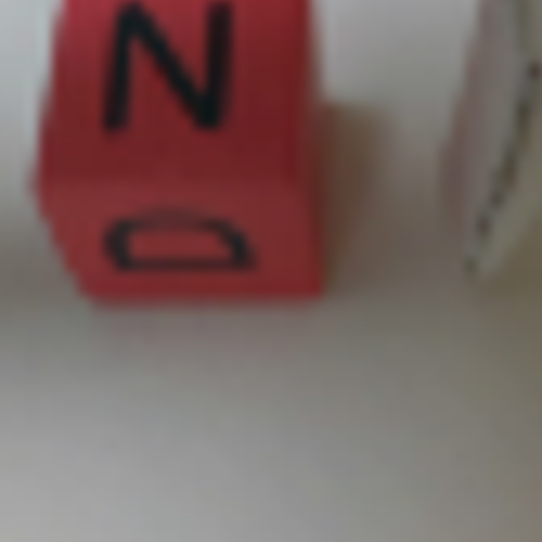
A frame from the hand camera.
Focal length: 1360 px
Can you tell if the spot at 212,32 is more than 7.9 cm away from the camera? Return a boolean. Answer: True
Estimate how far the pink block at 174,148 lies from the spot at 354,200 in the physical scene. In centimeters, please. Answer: It's about 4.4 cm.
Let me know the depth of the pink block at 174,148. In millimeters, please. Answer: Approximately 165 mm.
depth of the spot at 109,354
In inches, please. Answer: Looks like 7.6 in.
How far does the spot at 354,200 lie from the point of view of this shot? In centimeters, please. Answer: About 20.1 cm from the camera.
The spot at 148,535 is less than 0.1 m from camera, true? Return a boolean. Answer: False
